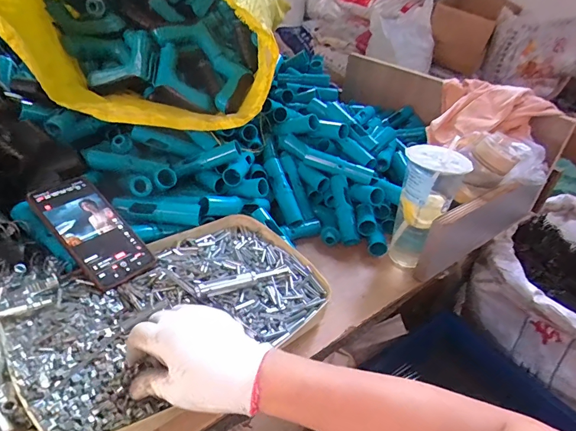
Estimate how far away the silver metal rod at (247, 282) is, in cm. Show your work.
Opposite edges: (195, 292), (290, 270)
Physical size across the line of sight ≈ 12.0 cm
Size in the image = √((290 - 195)² + (292 - 270)²) = 98 px
Focal length ≈ 390 px
Distance from the camera = focal length × physical size / size in the image = 390 × 12.0 / 98 = 47.8 cm
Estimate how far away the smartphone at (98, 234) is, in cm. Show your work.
Opposite edges: (54, 187), (131, 278)
Physical size across the line of sight ≈ 15.2 cm
Size in the image = √((131 - 54)² + (278 - 187)²) = 119 px
Distance from the camera = focal length × physical size / size in the image = 390 × 15.2 / 119 = 49.8 cm
